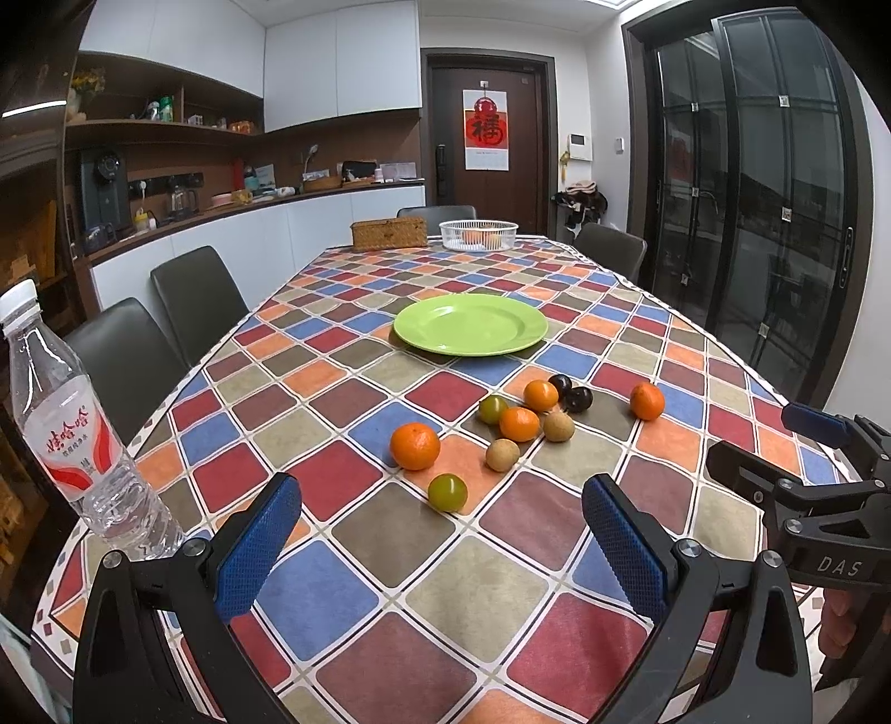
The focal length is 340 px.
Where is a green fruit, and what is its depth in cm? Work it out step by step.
Location: (446, 493)
Edge pixels: (427, 492), (467, 492)
Apparent size = 467 - 427 = 40 px
True size ≈ 2.8 cm
Distance from the camera = focal length × true size / apparent size = 340 × 2.8 / 40 = 23.8 cm
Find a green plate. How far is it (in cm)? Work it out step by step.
Location: (462, 325)
Edge pixels: (393, 324), (547, 324)
Apparent size = 547 - 393 = 154 px
True size ≈ 21.9 cm
Distance from the camera = focal length × true size / apparent size = 340 × 21.9 / 154 = 48.4 cm
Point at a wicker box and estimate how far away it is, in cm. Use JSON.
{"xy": [406, 232], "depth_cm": 107.1}
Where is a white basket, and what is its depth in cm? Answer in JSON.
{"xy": [471, 235], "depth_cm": 95.5}
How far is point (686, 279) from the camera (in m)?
1.48
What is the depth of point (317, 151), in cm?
187.8
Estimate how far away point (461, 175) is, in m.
2.24
